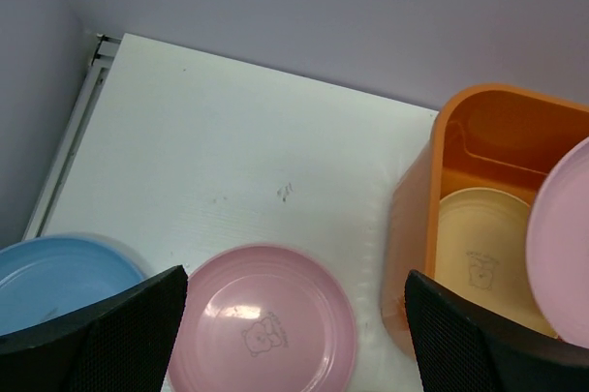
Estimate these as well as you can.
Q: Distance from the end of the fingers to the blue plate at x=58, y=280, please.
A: My estimate: 36.0 centimeters.
